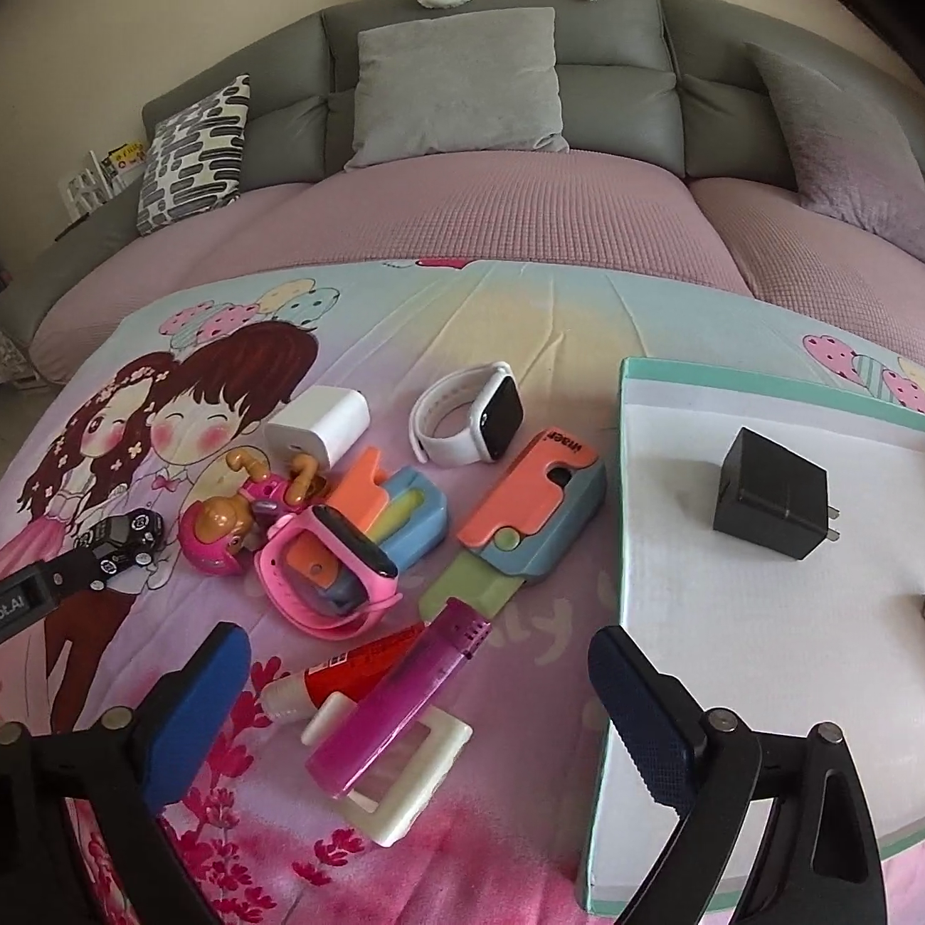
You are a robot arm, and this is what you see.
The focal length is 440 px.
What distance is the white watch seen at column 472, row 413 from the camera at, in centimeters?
19.3 centimeters
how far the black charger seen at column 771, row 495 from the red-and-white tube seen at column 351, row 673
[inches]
7.1 inches
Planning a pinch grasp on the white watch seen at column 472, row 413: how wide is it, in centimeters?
5.8 centimeters
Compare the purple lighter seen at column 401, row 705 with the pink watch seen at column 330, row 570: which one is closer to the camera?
The purple lighter
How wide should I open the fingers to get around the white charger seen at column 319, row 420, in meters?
0.048 meters
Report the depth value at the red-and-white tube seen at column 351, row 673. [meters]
0.151 meters
